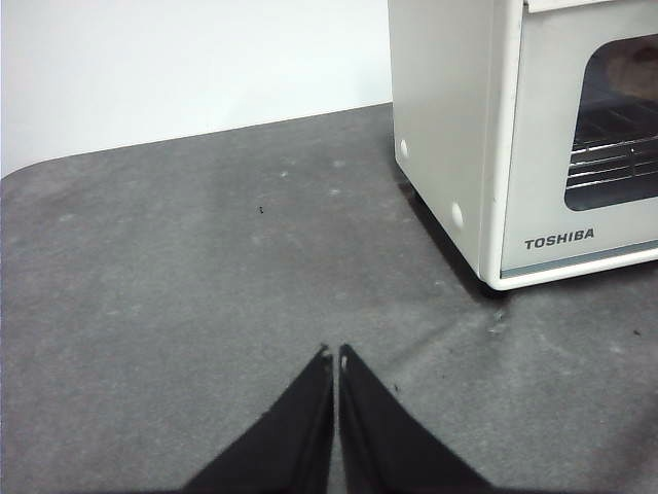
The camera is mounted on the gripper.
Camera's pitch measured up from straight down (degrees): 58 deg
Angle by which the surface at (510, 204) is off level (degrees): 88 deg
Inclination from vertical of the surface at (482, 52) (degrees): 1 deg
